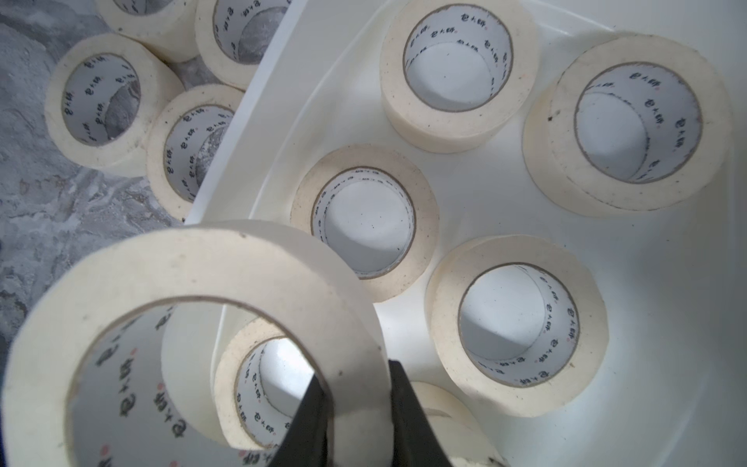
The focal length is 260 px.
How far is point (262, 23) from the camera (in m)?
0.261
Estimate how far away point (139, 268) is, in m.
0.071
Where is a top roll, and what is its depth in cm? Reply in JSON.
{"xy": [444, 122], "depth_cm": 20.3}
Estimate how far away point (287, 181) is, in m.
0.227
